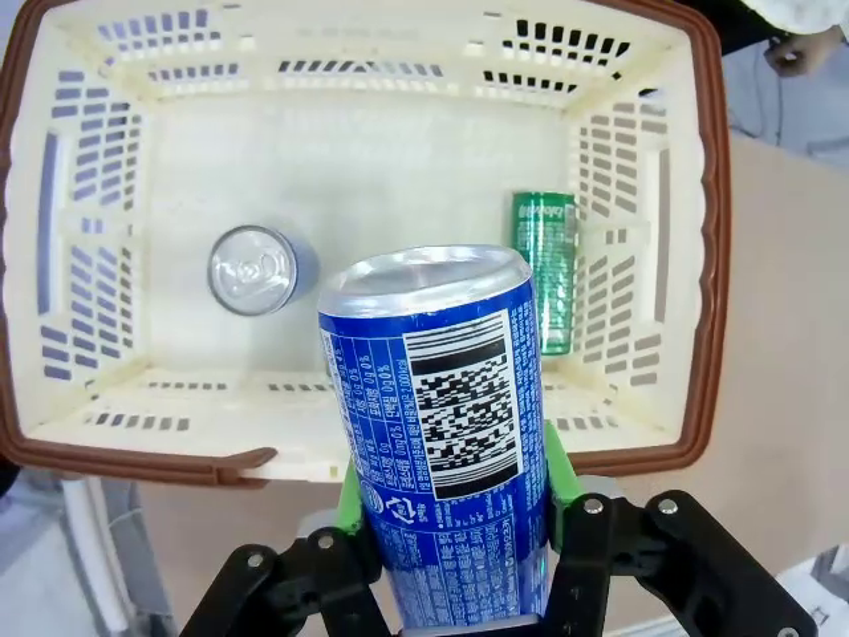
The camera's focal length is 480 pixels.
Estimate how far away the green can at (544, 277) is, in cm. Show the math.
True size ~ 12.5 cm
Edge pixels: (544, 193), (544, 354)
Apparent size = 354 - 193 = 161 px
Distance = focal length * true size / apparent size = 480 * 12.5 / 161 = 37.3 cm
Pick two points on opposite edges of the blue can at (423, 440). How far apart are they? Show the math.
True size ~ 4.6 cm
Edge pixels: (350, 450), (545, 424)
Apparent size = sqrt((545 - 350)**2 + (450 - 424)**2) = 197 px
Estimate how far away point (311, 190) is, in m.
0.374
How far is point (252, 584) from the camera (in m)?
0.088
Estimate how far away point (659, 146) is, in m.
0.251
